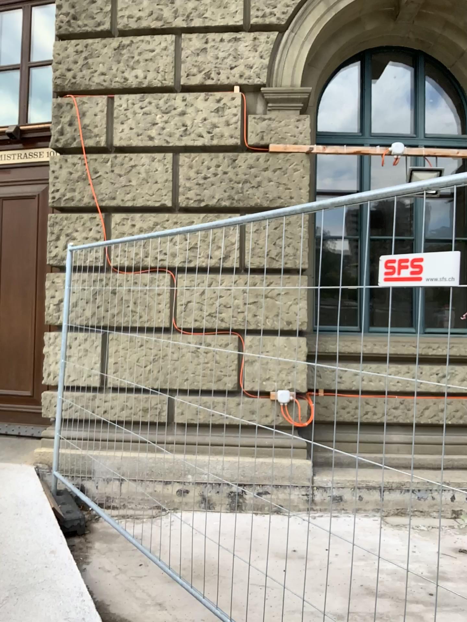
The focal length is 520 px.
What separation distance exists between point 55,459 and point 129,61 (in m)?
3.46

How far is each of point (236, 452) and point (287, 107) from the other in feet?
9.44

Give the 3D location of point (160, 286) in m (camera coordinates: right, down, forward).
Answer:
(-0.59, -0.18, 4.12)

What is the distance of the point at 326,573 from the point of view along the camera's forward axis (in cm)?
313

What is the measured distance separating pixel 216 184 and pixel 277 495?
2.59 metres

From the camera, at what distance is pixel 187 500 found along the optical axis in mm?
4133

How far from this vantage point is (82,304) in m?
4.32

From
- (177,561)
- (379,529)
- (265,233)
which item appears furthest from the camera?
(265,233)

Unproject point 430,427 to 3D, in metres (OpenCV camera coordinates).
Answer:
(1.68, 1.02, 4.47)

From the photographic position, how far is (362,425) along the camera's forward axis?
4.51 meters

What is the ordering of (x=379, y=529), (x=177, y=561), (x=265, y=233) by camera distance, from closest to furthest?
(x=177, y=561)
(x=379, y=529)
(x=265, y=233)

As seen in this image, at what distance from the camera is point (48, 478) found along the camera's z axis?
4281 millimetres

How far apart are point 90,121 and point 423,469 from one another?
4066 millimetres

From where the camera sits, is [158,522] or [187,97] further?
[187,97]

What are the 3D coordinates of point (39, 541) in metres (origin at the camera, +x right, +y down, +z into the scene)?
(-1.14, 1.36, 3.04)

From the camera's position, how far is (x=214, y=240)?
168 inches

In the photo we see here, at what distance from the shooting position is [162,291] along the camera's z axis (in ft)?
13.4

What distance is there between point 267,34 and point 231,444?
3427 millimetres

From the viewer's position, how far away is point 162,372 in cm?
423

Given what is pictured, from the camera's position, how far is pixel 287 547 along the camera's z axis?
3.49 metres

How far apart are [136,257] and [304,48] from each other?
222 cm

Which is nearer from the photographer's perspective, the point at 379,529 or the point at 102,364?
the point at 379,529
